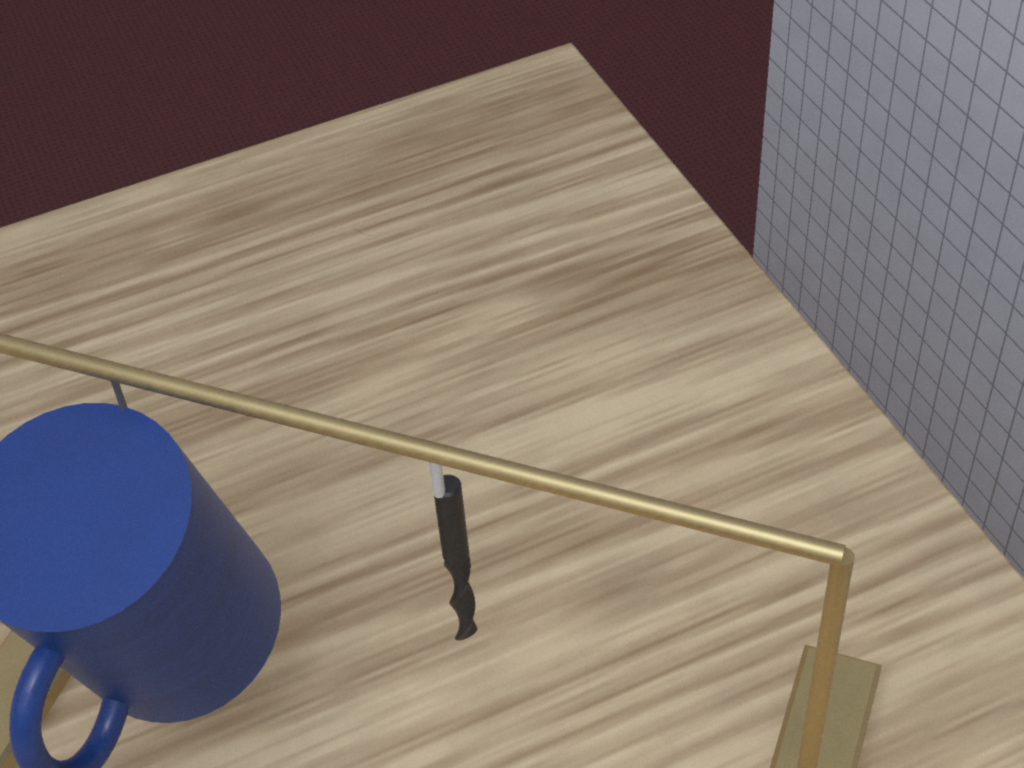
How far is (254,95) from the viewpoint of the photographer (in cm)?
242.9

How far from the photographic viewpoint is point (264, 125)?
93.66 inches

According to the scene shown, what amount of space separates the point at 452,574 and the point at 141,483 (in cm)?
10.4

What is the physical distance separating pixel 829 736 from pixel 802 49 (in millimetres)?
496

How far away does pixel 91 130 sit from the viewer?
2.392 m

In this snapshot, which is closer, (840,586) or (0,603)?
(840,586)

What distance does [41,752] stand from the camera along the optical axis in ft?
1.672

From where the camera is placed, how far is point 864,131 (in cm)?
92.6

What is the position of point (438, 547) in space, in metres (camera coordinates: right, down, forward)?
(-0.031, 0.069, 0.676)

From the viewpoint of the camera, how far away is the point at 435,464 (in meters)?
0.478

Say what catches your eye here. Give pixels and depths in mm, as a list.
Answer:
- mug [124, 578]: 490 mm

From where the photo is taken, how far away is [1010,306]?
2.789 ft

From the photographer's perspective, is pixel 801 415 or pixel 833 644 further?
pixel 801 415

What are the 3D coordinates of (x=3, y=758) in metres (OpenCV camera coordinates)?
(-0.192, 0.141, 0.607)

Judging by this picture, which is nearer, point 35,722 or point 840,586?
point 840,586

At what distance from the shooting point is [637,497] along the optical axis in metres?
0.458

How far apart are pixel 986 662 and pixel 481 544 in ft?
0.682

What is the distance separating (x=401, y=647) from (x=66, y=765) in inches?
6.05
